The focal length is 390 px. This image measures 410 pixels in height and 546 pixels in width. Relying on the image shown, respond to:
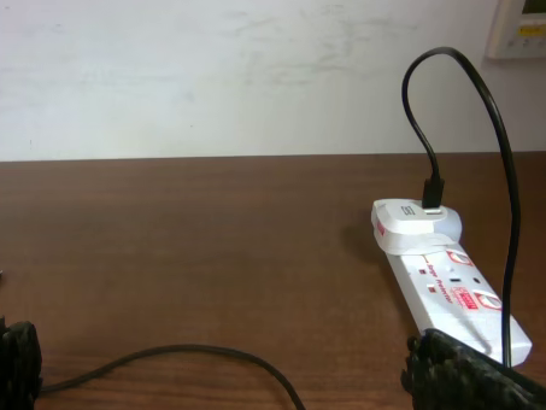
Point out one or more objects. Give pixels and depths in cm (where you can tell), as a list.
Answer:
- cable [174,349]
- white wall [150,58]: 53.8 cm
- socket [446,281]: 33.7 cm

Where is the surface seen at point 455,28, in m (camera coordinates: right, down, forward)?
(0.241, -0.236, 0.546)

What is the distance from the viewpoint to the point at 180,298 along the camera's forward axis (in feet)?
1.14

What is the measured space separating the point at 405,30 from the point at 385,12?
3.8cm

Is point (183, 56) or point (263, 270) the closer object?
point (263, 270)

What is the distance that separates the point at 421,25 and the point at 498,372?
1.841 feet

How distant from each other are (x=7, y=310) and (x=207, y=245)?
19.7cm

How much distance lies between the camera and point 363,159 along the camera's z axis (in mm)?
620

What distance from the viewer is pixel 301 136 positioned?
615mm

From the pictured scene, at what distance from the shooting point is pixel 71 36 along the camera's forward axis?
1.692 ft

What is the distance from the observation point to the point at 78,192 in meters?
0.52

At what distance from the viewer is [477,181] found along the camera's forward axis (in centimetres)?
56.1

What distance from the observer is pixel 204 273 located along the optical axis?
14.87 inches

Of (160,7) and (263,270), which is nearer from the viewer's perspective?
(263,270)

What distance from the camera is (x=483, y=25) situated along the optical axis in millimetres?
547

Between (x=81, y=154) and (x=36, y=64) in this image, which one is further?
(x=81, y=154)

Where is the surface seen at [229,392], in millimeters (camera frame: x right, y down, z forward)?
(-30, 130, 269)

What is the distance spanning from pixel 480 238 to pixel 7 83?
66.1cm
